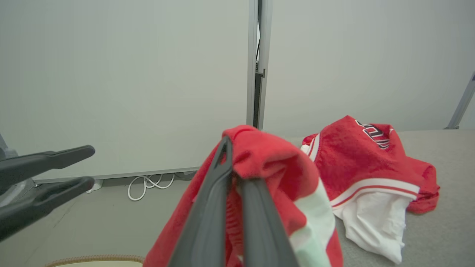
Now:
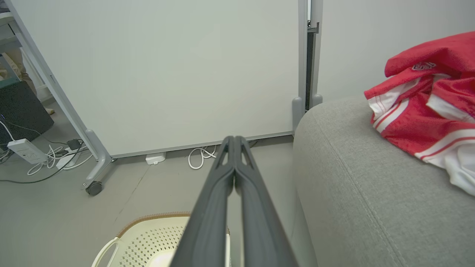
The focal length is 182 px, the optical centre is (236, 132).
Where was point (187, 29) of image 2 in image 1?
[139, 56]
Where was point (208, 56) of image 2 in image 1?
[159, 84]
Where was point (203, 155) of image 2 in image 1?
[146, 185]
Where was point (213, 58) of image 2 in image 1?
[164, 87]
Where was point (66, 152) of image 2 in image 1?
out of view
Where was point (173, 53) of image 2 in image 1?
[121, 77]
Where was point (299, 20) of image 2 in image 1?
[248, 64]
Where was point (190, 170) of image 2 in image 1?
[129, 202]
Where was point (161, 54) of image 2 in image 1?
[108, 76]
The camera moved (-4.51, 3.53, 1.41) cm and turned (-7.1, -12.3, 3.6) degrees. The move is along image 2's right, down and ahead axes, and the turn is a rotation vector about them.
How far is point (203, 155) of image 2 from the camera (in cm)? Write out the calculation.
Match in image 1: (146, 185)
Lens distortion: small
With the camera's turn undone = (146, 185) rotated by (7.1, 12.3, -3.6) degrees = (195, 162)
Disparity in x = 195 − 203 = -8 px, too small to triangulate
Depth by eye ≈ 89.7 cm
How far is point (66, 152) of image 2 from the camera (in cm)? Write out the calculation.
Match in image 1: out of view, so can't triangulate
Depth by eye ≈ 115.2 cm
